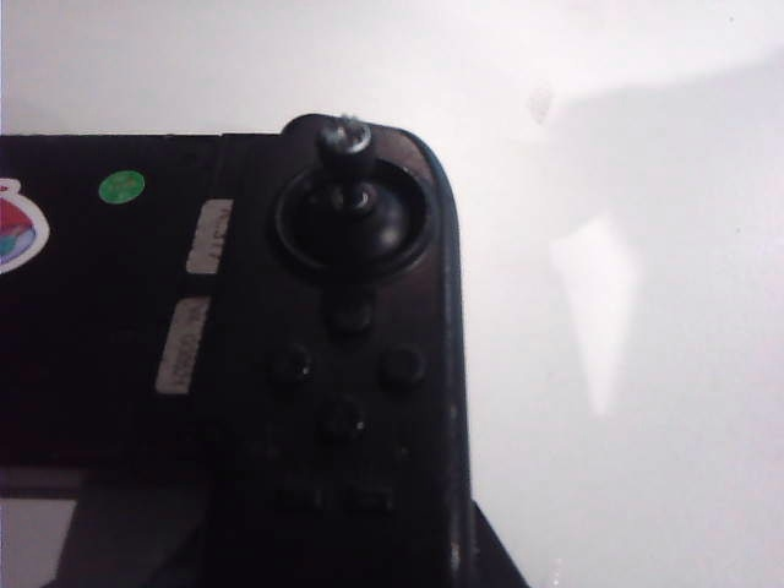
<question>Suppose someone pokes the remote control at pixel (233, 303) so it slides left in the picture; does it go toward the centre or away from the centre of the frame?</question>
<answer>away from the centre</answer>
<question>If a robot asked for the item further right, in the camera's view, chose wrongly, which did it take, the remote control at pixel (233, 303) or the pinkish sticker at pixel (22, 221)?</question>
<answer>the pinkish sticker</answer>
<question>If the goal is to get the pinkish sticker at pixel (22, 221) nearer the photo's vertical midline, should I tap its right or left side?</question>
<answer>left</answer>
